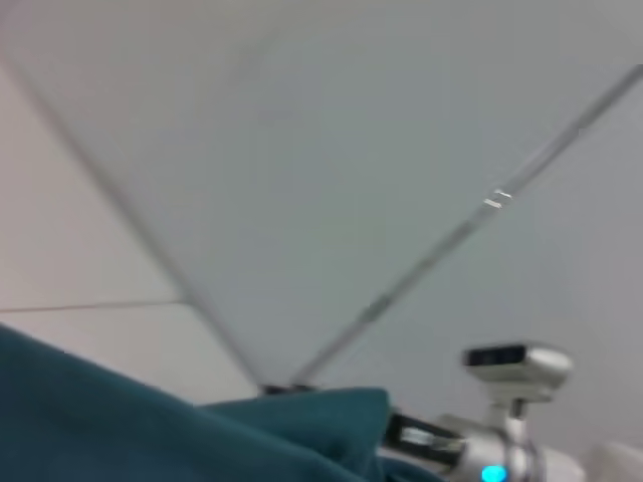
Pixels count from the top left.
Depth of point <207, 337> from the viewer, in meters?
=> 0.816 meters
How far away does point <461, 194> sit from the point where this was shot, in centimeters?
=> 74.5 centimeters
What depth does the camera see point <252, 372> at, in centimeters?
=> 80.6 centimeters
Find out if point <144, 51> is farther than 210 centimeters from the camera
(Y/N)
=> N
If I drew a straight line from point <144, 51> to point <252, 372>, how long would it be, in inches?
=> 18.6 inches
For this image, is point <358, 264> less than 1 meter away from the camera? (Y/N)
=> Y
